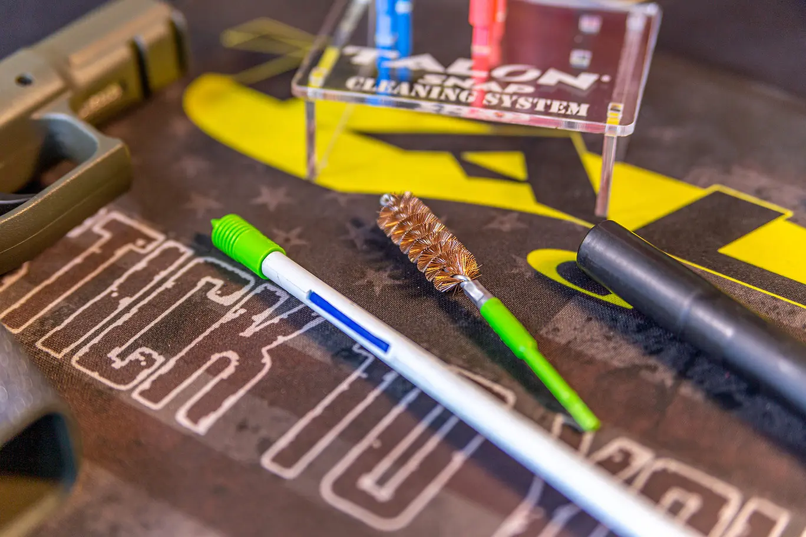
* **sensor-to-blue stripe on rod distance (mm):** 271
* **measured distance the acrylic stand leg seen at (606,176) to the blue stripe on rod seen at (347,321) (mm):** 84
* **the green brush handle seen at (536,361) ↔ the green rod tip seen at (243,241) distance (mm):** 81
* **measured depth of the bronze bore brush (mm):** 281
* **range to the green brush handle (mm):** 261
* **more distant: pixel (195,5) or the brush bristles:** pixel (195,5)
